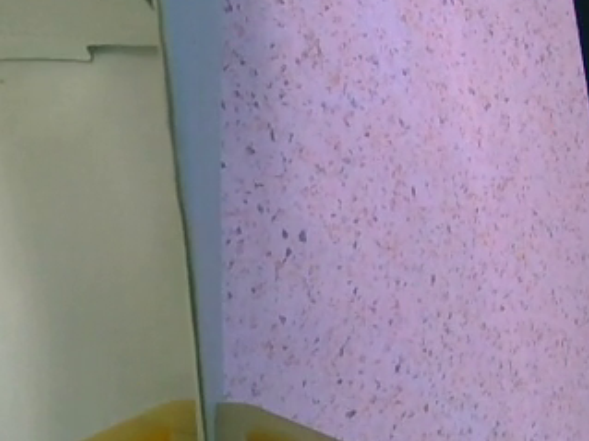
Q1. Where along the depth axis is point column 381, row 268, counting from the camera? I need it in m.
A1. Approximately 0.292 m.

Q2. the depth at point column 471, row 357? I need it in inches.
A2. That's 13.5 in.

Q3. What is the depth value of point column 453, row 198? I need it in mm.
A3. 330 mm.

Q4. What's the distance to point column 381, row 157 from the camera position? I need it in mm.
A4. Roughly 291 mm from the viewpoint.

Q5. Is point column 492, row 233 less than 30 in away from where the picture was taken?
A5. yes

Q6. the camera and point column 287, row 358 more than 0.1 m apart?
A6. yes

